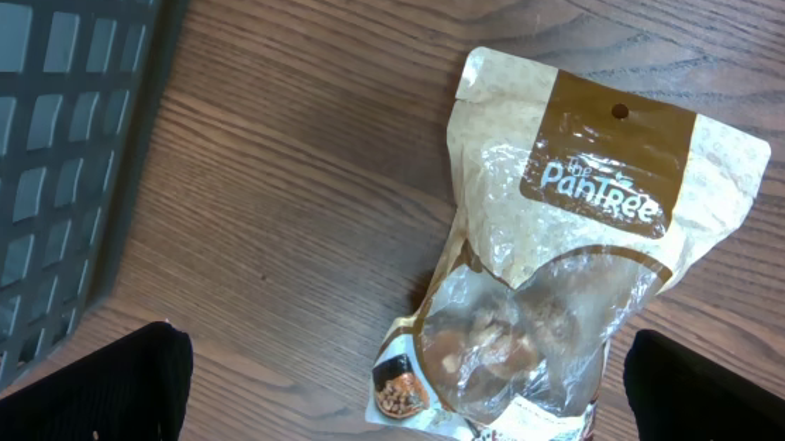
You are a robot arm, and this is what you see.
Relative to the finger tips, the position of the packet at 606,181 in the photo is higher.
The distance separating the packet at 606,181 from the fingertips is 0.15 m.
